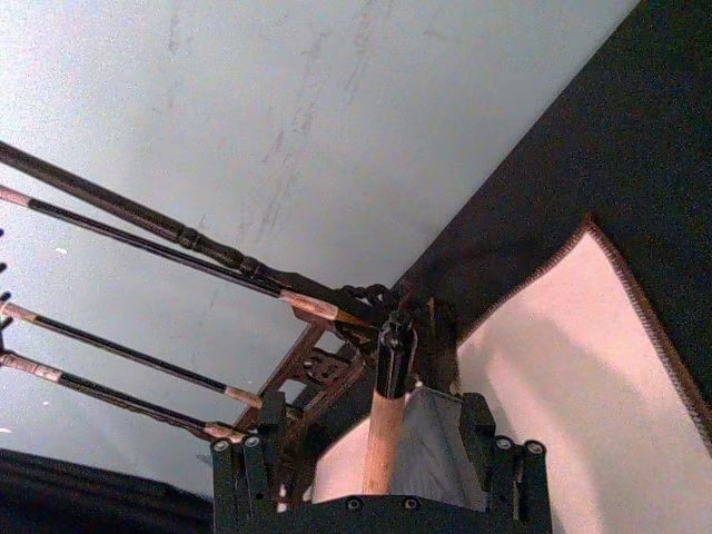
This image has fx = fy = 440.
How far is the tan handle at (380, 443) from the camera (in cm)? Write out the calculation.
Actual span ≈ 1.3 cm
Endpoints: (367, 442), (397, 446)
Apparent span = √((397 - 367)² + (446 - 442)²) = 30 px
Depth = focal length · actual span / apparent span = 440 · 1.3 / 30 = 19.1 cm
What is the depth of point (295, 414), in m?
0.38
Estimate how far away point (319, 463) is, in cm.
47.5
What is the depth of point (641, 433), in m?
0.18
